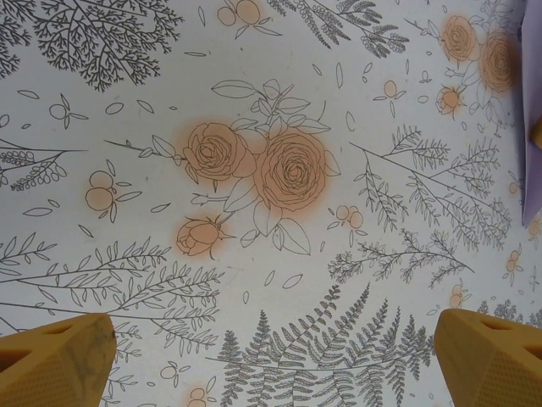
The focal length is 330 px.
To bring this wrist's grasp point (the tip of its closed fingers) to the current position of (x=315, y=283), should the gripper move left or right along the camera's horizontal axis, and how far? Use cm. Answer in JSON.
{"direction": "right", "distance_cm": 2.4}

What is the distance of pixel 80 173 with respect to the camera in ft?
0.437

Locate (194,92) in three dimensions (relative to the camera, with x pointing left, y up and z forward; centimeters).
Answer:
(3.2, 4.9, 14.8)

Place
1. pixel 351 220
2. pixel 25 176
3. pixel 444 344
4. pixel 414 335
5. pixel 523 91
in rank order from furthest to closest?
pixel 523 91
pixel 414 335
pixel 351 220
pixel 25 176
pixel 444 344

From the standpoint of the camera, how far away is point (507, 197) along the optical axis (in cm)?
24.0

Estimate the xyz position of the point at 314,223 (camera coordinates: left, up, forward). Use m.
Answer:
(-0.025, -0.011, 0.178)

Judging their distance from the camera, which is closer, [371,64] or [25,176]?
[25,176]

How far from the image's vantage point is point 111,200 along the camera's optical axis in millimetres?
138

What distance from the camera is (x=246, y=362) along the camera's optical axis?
0.170 m

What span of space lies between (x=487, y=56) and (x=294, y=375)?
23.5cm

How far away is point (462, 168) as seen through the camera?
21.9cm

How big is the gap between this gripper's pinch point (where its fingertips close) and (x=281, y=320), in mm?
87

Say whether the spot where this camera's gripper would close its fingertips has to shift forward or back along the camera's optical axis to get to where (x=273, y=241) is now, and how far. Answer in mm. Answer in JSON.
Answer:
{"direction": "forward", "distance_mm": 76}

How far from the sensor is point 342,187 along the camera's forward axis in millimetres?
183

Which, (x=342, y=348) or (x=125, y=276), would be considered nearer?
(x=125, y=276)

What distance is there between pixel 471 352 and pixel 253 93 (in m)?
0.131

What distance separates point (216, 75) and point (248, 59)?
1.8 centimetres

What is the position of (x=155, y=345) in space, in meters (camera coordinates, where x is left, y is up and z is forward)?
(0.051, -0.065, 0.151)

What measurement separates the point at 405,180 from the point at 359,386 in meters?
0.128

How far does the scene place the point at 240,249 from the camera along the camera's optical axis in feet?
0.535

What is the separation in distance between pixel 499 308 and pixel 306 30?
24.1 centimetres

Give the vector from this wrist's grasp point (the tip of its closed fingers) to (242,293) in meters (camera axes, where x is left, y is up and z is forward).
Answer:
(0.014, -0.010, 0.072)

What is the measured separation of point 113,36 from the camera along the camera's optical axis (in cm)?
13.3

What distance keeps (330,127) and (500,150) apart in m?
0.141

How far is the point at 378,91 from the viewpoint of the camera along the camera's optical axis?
0.613 ft

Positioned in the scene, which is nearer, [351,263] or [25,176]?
[25,176]

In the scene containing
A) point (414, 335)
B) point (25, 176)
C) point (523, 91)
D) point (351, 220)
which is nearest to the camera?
point (25, 176)
